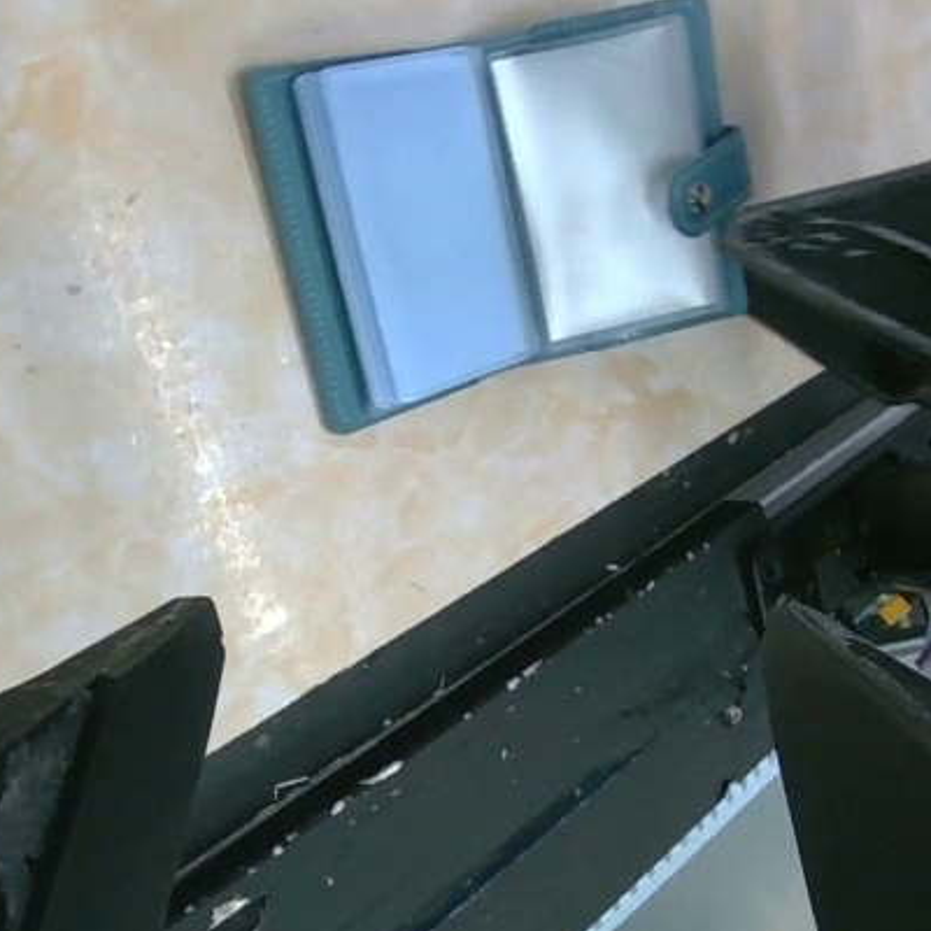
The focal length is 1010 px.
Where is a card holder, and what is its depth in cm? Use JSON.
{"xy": [608, 180], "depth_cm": 31.8}
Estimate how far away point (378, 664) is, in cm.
32.8
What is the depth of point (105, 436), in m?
0.26
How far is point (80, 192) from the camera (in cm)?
25.1
